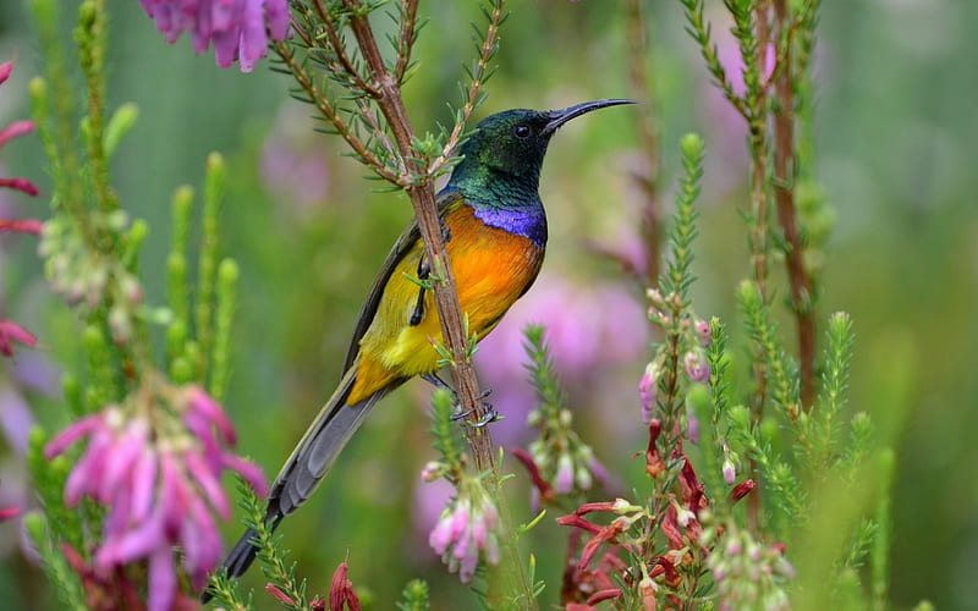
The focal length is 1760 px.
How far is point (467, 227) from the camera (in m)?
0.387
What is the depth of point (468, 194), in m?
0.393
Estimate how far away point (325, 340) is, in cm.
52.1
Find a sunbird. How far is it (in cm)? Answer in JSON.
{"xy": [407, 308], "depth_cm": 38.8}
